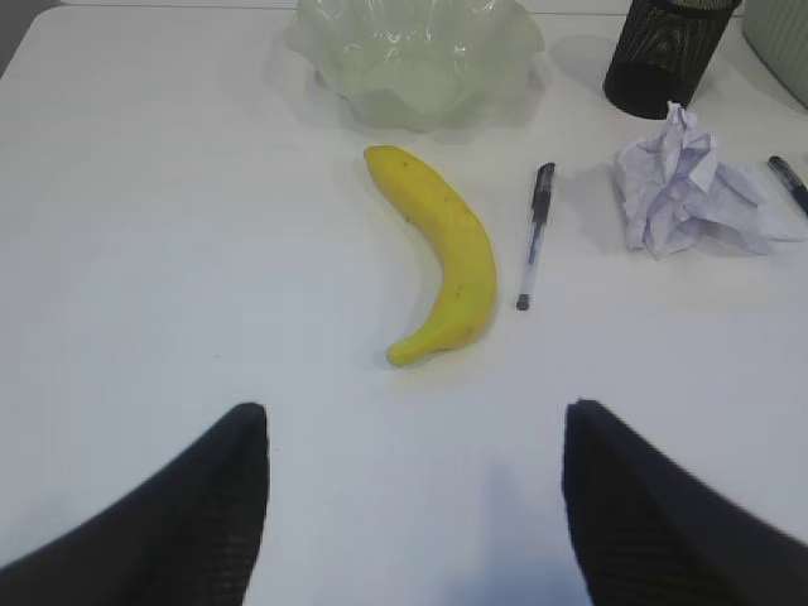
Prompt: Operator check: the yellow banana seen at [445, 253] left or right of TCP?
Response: Right.

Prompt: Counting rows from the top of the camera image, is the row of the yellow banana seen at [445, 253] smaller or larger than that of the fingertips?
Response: Smaller.

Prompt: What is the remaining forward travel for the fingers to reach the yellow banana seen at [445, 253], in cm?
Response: 29.7 cm.

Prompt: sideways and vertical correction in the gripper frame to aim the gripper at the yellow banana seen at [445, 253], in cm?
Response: Right by 2.3 cm, down by 5.9 cm.

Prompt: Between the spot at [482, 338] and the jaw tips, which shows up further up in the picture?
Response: The spot at [482, 338].

